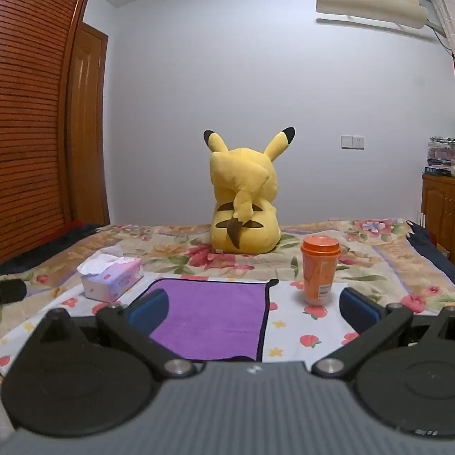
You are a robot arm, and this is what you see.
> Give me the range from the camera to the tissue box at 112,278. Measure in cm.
approx. 51.4 cm
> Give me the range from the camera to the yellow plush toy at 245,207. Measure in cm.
approx. 80.4 cm
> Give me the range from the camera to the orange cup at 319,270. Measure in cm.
approx. 49.3 cm
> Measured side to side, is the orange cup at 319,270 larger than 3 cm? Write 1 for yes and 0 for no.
1
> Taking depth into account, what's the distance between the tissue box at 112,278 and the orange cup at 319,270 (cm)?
approx. 44.7 cm
